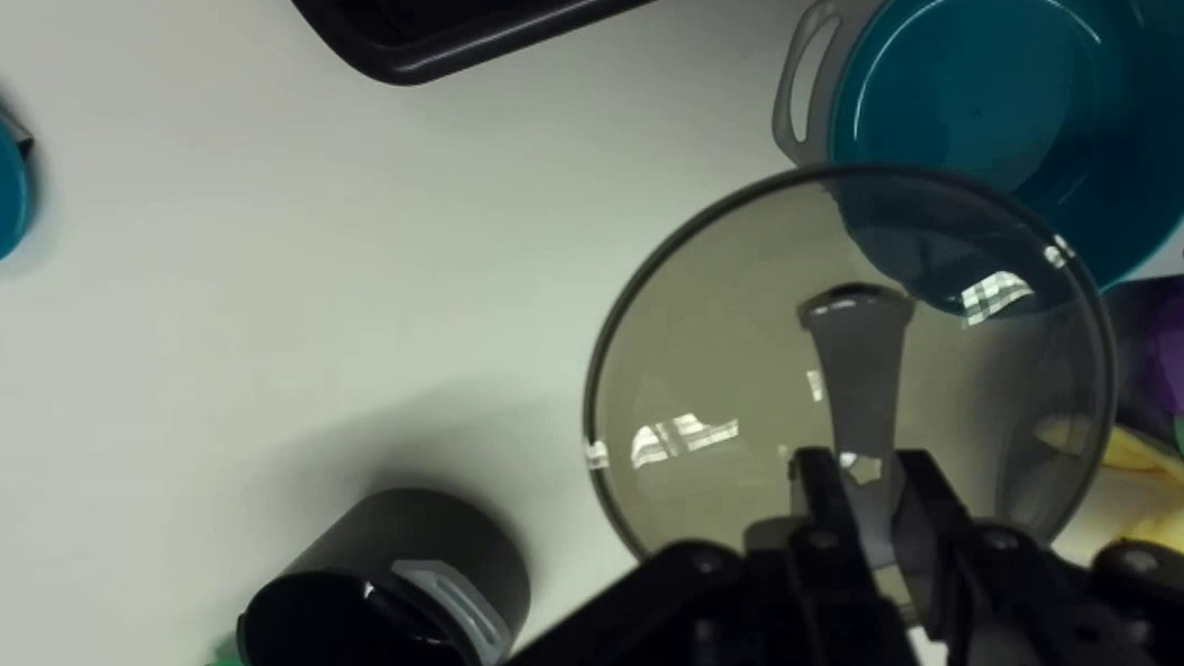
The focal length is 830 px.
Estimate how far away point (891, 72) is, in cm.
31.6
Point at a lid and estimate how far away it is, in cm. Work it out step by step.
Location: (861, 316)
Opposite edges: (604, 330), (1109, 422)
Apparent size = sqrt((1109 - 604)**2 + (422 - 330)**2) = 513 px
Physical size ~ 11.2 cm
Distance from the camera = focal length * physical size / apparent size = 830 * 11.2 / 513 = 18.1 cm
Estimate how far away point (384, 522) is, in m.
0.39
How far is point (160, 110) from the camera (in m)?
0.37
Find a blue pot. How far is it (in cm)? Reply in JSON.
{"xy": [1051, 94], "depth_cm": 31.2}
